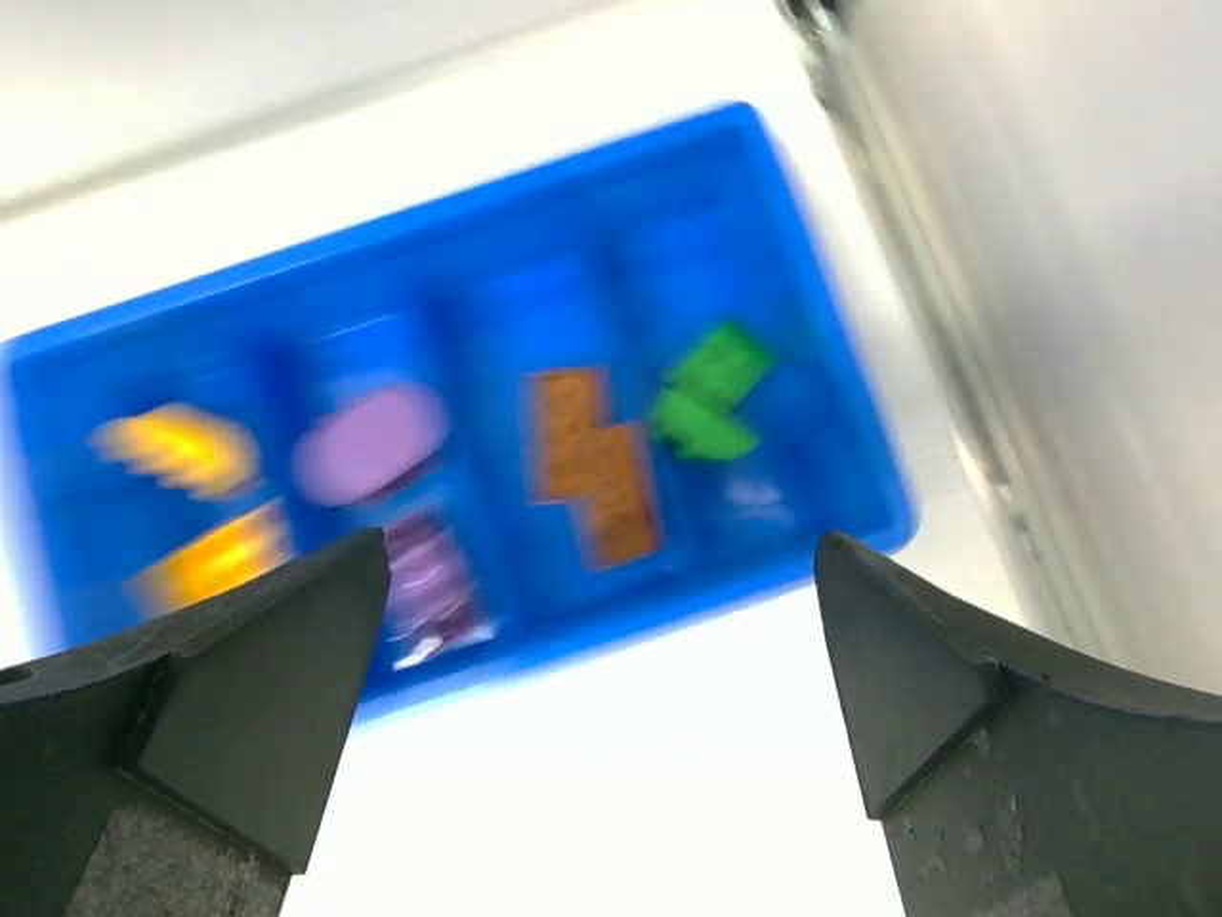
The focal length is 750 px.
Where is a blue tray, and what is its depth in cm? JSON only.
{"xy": [604, 256], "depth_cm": 40.0}
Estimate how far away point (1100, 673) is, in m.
0.080
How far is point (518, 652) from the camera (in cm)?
30.9
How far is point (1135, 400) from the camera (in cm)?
32.1
